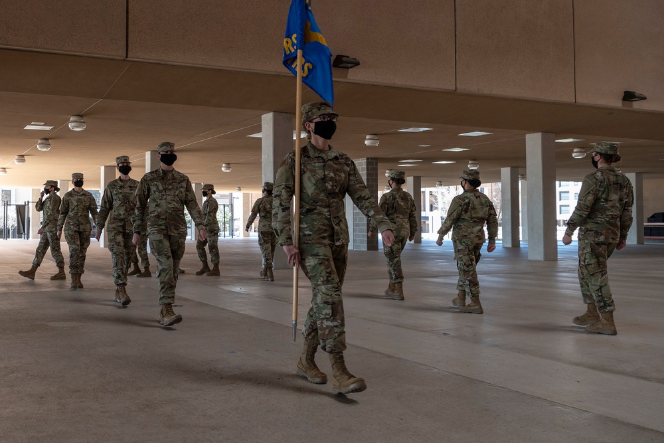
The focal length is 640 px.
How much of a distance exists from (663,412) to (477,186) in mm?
4982

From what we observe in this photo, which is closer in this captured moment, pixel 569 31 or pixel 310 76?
pixel 310 76

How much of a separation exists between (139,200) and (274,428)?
14.4ft

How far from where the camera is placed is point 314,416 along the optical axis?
3.79 metres

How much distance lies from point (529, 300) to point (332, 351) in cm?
582

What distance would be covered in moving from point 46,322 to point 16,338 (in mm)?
1031

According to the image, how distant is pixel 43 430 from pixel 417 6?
11001mm

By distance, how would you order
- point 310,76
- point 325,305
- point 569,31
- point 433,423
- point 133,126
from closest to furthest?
1. point 433,423
2. point 325,305
3. point 310,76
4. point 569,31
5. point 133,126

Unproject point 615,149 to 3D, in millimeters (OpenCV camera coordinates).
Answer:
(2960, -748, 6680)

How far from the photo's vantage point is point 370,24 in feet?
39.7

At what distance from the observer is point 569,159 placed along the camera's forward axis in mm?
27266

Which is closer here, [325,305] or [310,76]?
[325,305]

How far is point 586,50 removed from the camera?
1454 centimetres

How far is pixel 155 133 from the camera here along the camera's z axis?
1881 cm

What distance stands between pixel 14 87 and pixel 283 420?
33.8 feet

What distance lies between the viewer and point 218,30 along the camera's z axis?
1079cm

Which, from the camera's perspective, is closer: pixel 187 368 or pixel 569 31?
pixel 187 368

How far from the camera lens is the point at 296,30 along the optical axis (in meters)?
5.55

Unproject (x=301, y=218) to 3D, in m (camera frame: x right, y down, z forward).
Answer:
(-0.22, -0.02, 4.59)

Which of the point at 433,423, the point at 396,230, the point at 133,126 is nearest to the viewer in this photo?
the point at 433,423

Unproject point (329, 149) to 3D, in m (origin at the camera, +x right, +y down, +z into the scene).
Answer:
(-0.02, -0.54, 4.74)

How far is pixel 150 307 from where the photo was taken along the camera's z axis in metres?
8.67

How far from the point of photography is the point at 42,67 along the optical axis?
1041 cm
